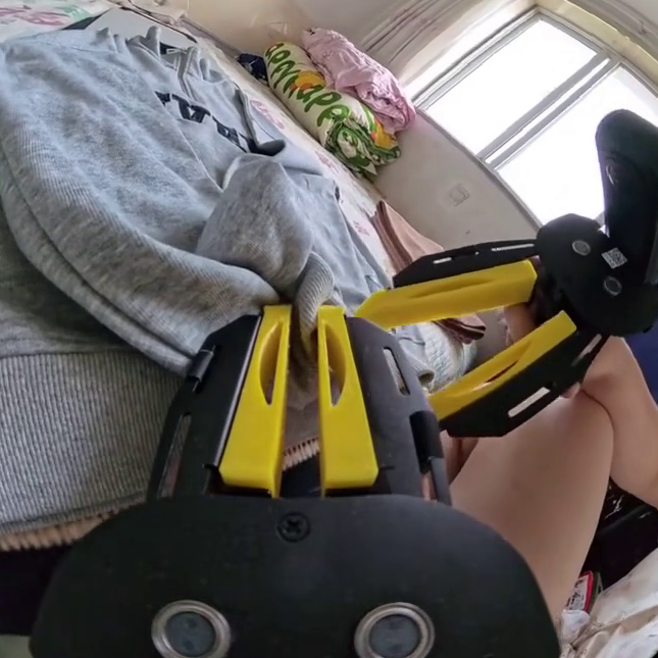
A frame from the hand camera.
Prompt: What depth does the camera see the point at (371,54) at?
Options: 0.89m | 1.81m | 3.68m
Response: 1.81m

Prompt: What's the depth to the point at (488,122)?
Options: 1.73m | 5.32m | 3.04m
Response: 1.73m

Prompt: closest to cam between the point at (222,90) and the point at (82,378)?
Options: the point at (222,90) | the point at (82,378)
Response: the point at (82,378)

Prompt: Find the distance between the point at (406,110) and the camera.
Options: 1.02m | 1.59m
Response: 1.59m

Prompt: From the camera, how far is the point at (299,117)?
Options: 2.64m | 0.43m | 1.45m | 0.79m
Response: 1.45m

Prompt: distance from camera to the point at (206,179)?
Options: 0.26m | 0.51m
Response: 0.26m

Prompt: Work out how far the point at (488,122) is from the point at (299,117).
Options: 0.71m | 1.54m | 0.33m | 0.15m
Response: 1.54m

